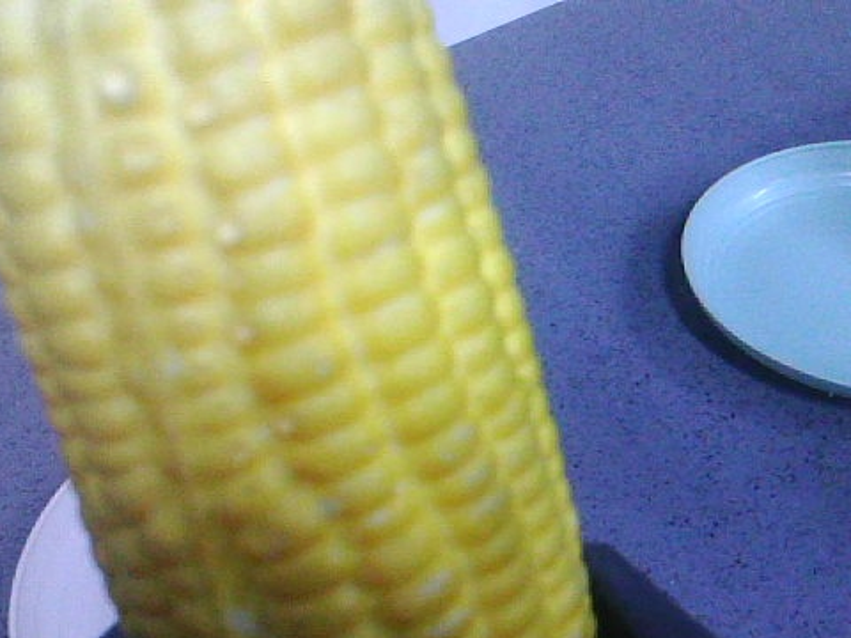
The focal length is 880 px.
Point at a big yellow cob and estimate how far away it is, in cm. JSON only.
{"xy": [247, 252], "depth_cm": 6.9}
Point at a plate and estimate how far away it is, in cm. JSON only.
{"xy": [830, 252], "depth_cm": 49.7}
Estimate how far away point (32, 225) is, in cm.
7.0
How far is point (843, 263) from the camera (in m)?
0.491
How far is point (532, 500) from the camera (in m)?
0.085
